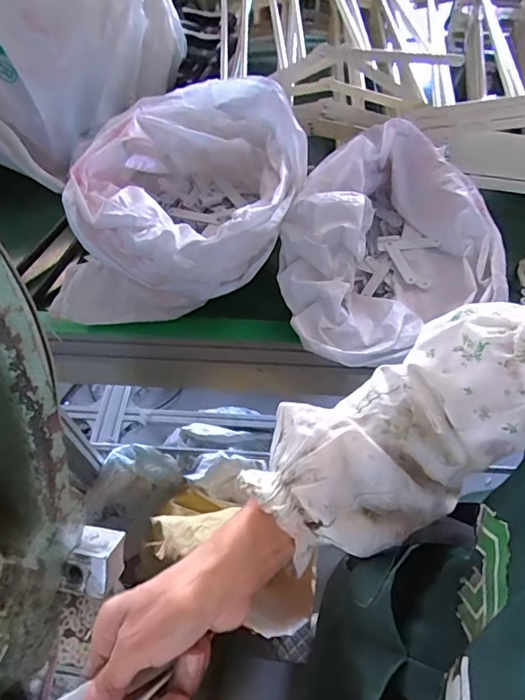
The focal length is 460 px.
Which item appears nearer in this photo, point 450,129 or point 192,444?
point 450,129

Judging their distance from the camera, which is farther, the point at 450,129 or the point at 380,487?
the point at 450,129

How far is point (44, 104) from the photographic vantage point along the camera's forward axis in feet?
2.875

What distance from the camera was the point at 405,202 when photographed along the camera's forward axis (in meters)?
0.754

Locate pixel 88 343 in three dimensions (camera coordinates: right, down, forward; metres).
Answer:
(-0.276, -0.010, 0.735)

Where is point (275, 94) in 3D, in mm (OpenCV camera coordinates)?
(20, -398, 720)

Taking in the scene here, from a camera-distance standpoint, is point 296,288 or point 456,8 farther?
point 456,8

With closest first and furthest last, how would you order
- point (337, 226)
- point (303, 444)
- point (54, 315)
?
point (303, 444) < point (337, 226) < point (54, 315)

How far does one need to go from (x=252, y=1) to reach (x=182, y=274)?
3.194 ft

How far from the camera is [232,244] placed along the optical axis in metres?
0.601

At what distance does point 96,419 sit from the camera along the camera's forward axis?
1.439 metres

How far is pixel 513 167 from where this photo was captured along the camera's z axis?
82.9cm

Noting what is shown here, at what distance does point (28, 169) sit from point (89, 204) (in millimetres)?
375

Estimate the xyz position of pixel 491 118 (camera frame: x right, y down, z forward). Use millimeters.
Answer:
(373, -376, 754)

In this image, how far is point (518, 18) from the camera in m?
1.065

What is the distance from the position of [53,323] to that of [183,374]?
0.757ft

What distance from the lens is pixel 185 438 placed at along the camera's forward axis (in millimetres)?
1358

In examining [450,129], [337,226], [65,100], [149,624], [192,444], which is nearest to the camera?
[149,624]

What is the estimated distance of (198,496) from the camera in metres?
1.300

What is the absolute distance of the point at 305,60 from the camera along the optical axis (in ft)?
2.480

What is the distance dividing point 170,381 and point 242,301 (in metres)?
0.202

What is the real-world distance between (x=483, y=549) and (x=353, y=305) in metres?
0.444

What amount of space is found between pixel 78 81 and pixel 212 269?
0.540 m
